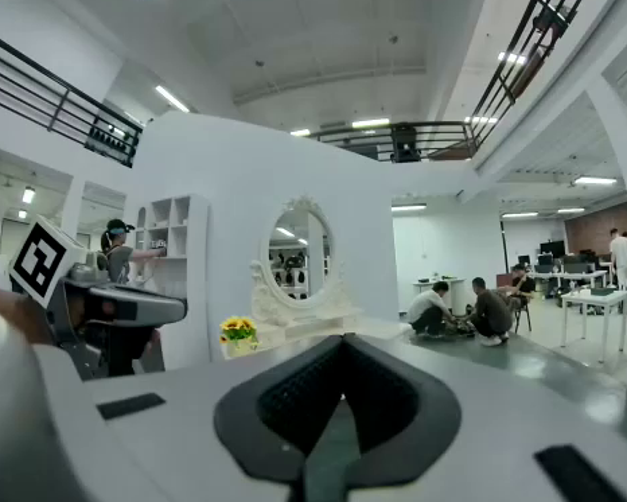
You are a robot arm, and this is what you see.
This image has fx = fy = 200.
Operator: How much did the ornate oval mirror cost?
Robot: Can't tell from the photo.
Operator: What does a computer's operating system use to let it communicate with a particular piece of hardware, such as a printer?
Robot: A device driver.
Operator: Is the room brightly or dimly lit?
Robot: Brightly lit.
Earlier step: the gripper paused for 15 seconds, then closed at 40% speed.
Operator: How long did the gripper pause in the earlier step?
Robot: The gripper paused for 15 seconds.
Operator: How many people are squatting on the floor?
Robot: Two people are squatting on the floor.
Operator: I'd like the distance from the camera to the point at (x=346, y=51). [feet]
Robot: About 12 feet from the camera.
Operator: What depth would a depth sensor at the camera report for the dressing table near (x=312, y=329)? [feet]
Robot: The dressing table near (x=312, y=329) sits about 4 feet away.
